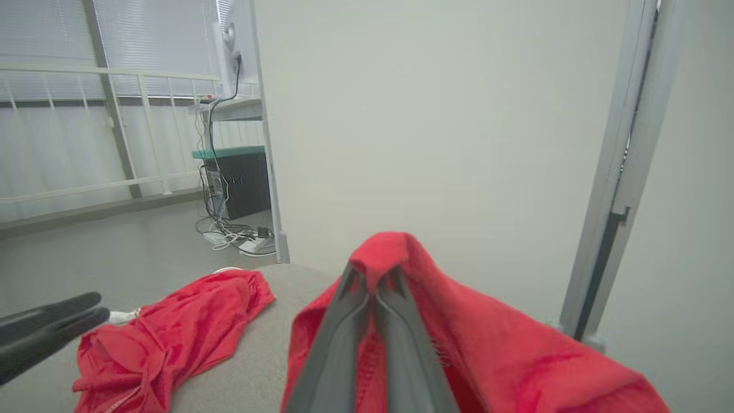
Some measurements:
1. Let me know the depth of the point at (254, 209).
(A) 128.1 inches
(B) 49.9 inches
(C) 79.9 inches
C
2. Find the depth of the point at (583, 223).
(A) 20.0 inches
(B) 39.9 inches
A
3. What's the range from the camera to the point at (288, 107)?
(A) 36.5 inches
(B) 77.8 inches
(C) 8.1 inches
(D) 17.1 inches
A
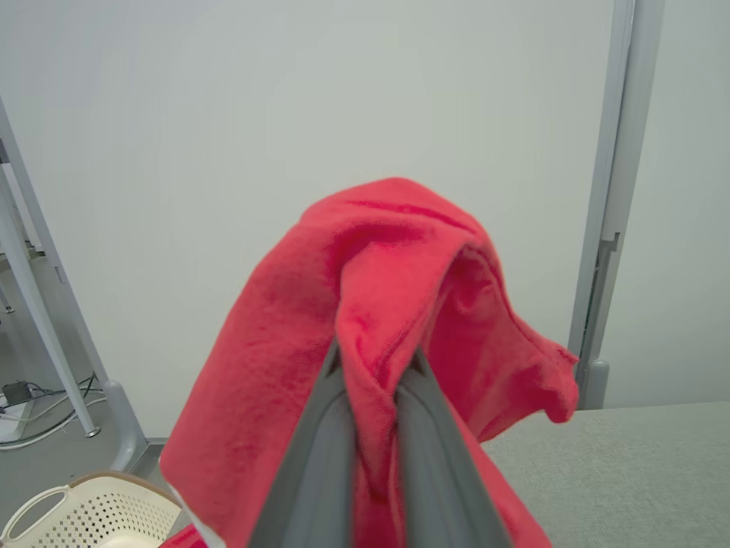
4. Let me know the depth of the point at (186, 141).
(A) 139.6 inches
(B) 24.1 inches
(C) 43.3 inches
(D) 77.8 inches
B
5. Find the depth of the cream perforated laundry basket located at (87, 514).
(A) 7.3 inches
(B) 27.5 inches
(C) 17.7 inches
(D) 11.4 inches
B
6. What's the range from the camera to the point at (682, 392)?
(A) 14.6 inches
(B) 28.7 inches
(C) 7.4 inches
B
